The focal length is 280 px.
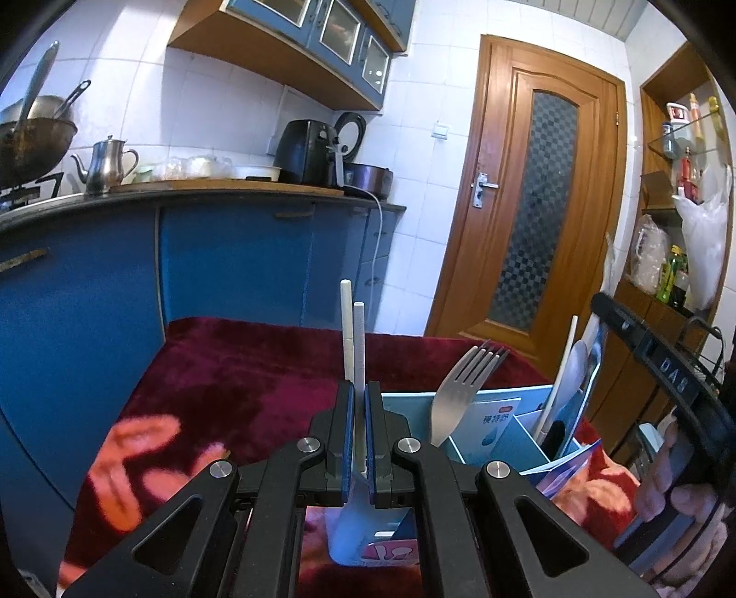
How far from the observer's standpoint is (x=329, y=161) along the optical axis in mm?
968

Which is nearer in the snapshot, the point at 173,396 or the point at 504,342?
the point at 173,396

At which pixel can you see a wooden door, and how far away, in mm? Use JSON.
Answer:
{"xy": [538, 207], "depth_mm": 1110}

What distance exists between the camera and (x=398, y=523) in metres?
0.105

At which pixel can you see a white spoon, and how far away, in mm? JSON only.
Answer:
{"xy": [563, 391], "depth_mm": 172}

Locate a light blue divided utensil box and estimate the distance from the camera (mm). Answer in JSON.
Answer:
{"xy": [501, 441], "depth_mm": 177}

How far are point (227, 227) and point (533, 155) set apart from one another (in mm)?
1360

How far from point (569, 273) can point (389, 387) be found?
4.327ft

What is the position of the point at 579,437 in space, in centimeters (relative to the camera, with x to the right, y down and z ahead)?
(28.6, 16.1, 26.6)

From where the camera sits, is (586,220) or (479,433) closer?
(479,433)

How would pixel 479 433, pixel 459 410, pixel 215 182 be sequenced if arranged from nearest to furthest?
1. pixel 459 410
2. pixel 479 433
3. pixel 215 182

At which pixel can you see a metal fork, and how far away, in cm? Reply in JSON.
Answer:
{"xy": [460, 391], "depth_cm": 14.8}

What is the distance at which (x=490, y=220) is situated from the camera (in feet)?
4.020

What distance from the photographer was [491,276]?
4.292 feet

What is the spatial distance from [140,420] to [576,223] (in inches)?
63.60

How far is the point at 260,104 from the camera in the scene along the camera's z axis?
90.9cm

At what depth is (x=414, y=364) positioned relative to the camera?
15.43 inches

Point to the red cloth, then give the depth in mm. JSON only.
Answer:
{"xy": [239, 382], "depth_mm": 284}

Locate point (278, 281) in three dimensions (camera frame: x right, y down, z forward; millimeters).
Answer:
(-219, -87, 721)

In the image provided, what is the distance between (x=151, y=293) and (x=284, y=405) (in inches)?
12.98

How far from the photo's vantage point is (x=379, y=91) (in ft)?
3.764

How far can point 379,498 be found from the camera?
0.209 ft
